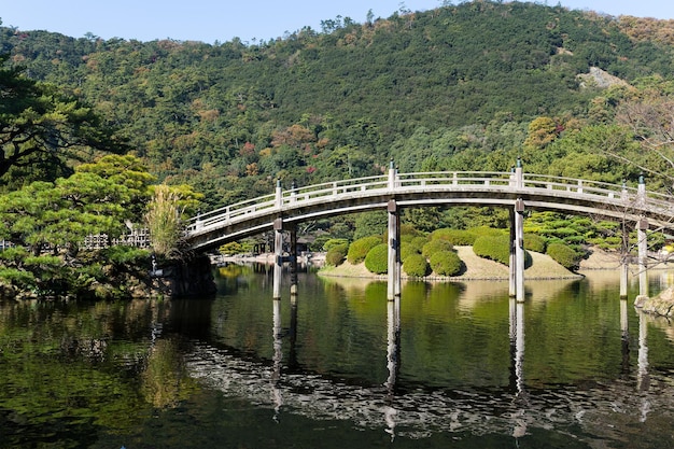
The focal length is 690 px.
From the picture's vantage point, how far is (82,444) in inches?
589

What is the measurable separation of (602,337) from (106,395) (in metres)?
19.6

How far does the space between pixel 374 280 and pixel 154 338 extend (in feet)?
111

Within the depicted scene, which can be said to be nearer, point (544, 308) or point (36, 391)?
point (36, 391)

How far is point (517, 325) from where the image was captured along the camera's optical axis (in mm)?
31391

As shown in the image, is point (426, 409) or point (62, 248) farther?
point (62, 248)

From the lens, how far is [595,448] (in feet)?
48.5

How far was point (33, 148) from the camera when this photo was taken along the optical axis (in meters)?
50.0

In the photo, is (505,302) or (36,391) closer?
(36,391)

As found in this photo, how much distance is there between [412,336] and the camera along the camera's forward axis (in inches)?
1128

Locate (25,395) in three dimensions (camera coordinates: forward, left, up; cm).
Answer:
(1847, 829, -455)

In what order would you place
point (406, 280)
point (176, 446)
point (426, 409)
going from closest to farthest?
point (176, 446) < point (426, 409) < point (406, 280)

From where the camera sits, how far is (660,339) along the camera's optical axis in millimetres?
27672

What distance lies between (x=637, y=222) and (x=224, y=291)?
27668 mm

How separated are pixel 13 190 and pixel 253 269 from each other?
3468cm

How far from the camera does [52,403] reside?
17.8 m

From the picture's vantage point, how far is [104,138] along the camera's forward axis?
2053 inches

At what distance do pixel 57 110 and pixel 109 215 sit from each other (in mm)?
11852

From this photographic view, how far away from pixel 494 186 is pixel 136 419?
90.1 ft

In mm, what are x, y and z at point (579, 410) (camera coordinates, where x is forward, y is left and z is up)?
(17516, -6126, -4700)

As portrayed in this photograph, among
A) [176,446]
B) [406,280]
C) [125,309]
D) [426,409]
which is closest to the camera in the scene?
[176,446]

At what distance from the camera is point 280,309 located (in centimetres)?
3828

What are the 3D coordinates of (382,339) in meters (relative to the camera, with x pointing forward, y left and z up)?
(27.98, -1.84, -4.64)
